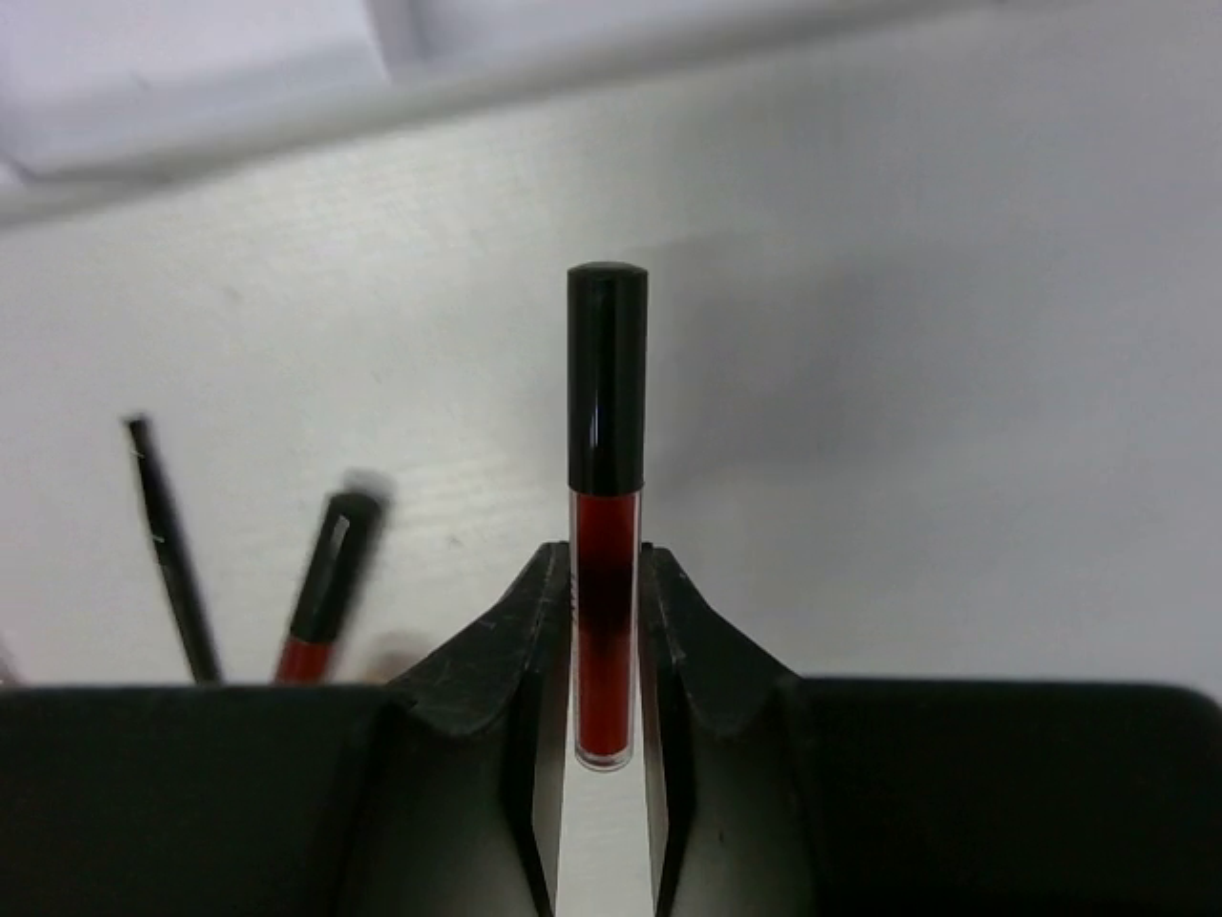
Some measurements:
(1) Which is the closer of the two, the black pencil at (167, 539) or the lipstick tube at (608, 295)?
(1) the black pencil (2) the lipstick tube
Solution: 2
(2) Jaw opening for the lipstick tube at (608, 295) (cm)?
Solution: 1.2 cm
